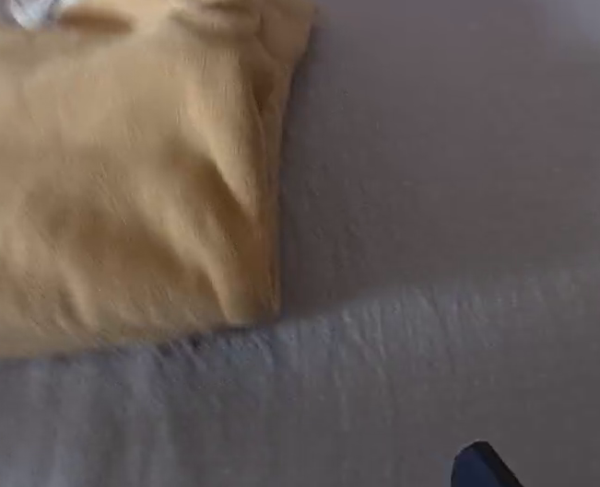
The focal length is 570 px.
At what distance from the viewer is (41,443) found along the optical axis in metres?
0.145

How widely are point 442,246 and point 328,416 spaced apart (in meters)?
0.067

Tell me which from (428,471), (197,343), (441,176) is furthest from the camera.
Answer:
(441,176)

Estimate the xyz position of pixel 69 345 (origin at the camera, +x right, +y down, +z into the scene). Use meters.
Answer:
(-0.061, 0.027, 0.139)

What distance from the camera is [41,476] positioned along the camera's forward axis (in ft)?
0.453

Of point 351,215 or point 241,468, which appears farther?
point 351,215

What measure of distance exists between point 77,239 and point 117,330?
0.027 meters

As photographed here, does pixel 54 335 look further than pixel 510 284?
No

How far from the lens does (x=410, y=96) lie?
0.760 feet

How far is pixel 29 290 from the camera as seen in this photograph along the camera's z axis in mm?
137

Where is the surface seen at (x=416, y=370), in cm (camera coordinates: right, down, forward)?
(3.2, 3.4, 15.0)

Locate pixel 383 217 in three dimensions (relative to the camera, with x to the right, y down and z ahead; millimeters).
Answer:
(28, -9, 188)

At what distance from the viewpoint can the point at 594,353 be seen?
0.146 m

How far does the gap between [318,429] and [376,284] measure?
49mm

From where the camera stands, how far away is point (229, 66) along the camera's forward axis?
152 millimetres

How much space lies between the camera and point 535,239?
17.4cm

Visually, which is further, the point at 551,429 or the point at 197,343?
the point at 197,343

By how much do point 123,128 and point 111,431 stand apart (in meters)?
0.088

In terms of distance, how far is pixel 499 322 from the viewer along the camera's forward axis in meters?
0.156

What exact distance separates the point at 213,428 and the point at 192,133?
80 mm

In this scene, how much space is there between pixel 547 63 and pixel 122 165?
20.1 cm

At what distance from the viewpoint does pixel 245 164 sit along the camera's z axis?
0.467 ft

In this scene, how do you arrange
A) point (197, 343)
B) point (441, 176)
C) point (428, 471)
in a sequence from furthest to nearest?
1. point (441, 176)
2. point (197, 343)
3. point (428, 471)
